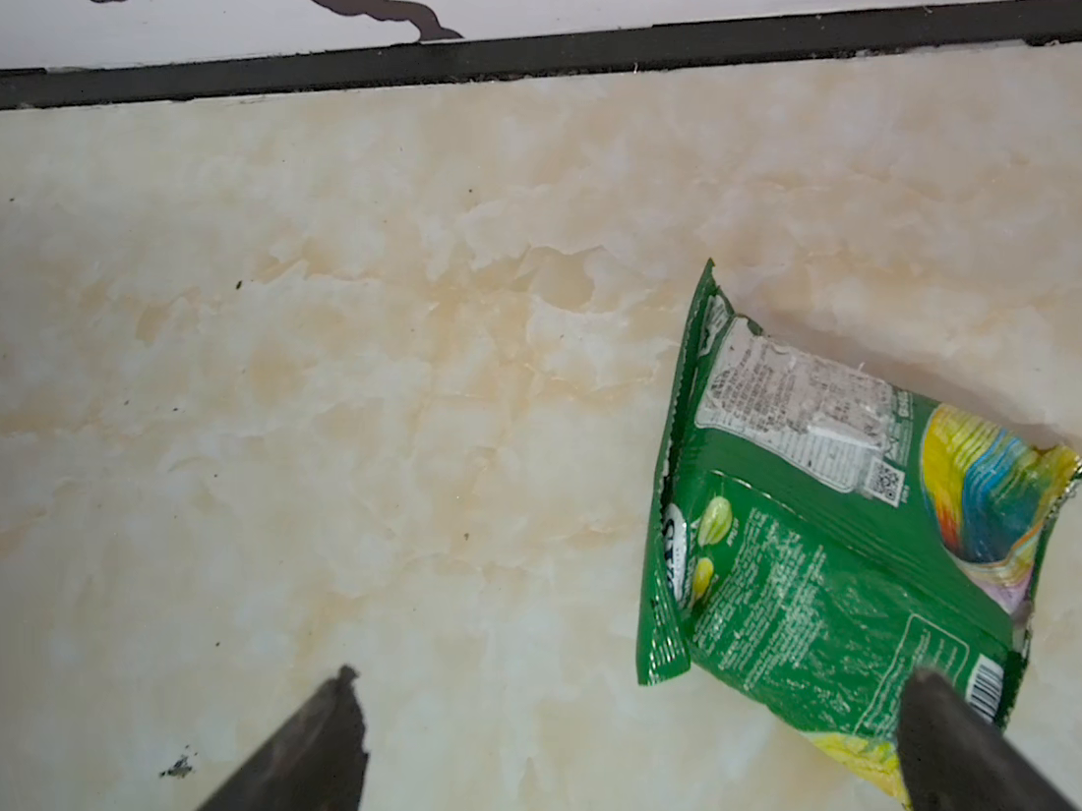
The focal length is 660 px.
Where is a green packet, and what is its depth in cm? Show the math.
Position in the image: (853, 513)
Opposite edges: (657, 464), (1027, 634)
Span in the image = sqrt((1027 - 657)^2 + (634 - 464)^2) = 407 px
True span: about 13.2 cm
Distance = focal length * true span / span in the image = 660 * 13.2 / 407 = 21.4 cm
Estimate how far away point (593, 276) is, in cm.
29.5
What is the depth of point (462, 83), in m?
0.336
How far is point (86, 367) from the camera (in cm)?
31.5
